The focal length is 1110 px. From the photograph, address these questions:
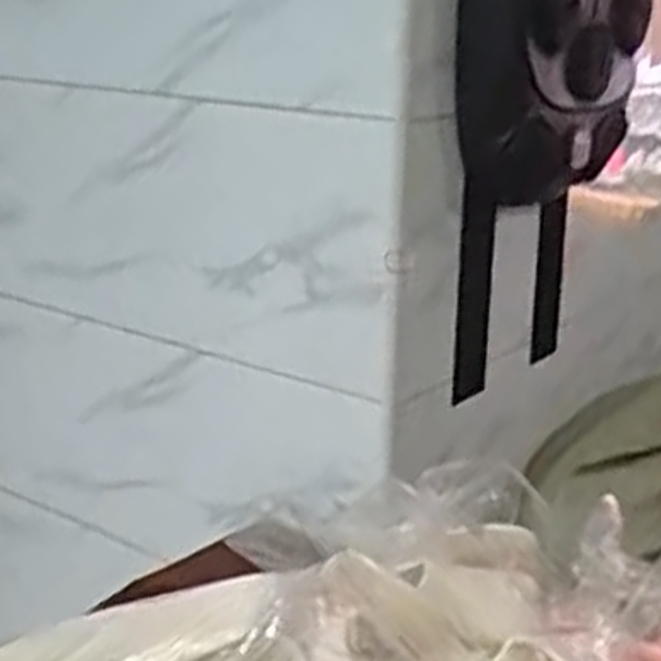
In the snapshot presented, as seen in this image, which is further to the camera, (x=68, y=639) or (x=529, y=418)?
(x=529, y=418)

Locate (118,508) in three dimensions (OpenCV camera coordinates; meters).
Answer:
(-0.374, 0.313, 1.969)

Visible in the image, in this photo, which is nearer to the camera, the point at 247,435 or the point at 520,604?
the point at 520,604

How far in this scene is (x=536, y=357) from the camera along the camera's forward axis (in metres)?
1.887

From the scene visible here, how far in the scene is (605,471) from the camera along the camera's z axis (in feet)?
5.738

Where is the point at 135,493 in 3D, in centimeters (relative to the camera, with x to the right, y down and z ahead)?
(-34.1, 28.4, 195.0)

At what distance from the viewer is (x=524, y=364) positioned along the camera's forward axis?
1860 mm

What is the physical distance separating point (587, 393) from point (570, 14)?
0.784 m

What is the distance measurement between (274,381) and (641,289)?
955mm

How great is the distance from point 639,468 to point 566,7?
728 mm

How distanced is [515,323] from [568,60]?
1.467 ft

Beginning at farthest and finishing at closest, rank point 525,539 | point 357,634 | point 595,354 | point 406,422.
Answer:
1. point 595,354
2. point 406,422
3. point 525,539
4. point 357,634

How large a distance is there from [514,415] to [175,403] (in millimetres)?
570

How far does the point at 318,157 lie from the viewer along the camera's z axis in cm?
182.5

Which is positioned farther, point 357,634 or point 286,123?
point 286,123

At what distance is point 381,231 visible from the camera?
151.3cm

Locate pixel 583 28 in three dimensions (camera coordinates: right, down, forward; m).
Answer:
(0.370, -0.441, 1.595)

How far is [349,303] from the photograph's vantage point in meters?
1.582

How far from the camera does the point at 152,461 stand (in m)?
1.914

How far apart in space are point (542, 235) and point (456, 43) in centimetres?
41.6

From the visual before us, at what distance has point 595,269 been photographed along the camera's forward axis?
6.911 ft

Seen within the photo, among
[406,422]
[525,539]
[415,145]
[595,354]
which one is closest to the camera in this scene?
[525,539]

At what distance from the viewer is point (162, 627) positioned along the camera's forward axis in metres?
0.774
